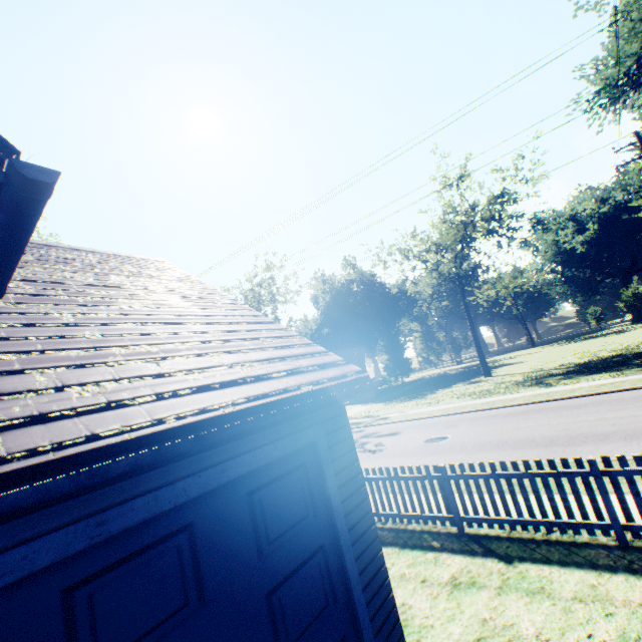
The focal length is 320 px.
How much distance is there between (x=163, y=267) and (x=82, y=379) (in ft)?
19.4

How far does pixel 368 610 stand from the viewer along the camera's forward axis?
12.6 ft

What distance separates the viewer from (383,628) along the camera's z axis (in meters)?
3.93

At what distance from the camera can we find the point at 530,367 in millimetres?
31891

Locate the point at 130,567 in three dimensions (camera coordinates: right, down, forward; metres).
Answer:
(-1.38, 1.79, 2.33)

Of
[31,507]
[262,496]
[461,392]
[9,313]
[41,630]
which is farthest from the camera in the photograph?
[461,392]

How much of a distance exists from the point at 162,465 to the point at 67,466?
713 mm

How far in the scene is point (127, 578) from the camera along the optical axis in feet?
7.54

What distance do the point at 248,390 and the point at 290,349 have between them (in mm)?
1656

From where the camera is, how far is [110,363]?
316cm

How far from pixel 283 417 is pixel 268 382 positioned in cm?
62

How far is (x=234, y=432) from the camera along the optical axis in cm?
276

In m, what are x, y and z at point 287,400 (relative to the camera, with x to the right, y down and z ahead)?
(-0.38, 0.90, 3.62)

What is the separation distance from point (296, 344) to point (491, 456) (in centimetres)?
855

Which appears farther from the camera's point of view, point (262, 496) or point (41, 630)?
point (262, 496)

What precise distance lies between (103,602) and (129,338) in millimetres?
2484

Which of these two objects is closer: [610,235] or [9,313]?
[9,313]

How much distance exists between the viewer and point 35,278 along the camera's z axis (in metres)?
4.79

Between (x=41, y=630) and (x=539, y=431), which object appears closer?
(x=41, y=630)

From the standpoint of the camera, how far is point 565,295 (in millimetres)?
71062

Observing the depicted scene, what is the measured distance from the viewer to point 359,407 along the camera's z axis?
3594cm

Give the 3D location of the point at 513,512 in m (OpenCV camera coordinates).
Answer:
(3.89, 3.87, 6.50)

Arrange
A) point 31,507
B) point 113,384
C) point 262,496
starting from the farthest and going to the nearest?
1. point 262,496
2. point 113,384
3. point 31,507
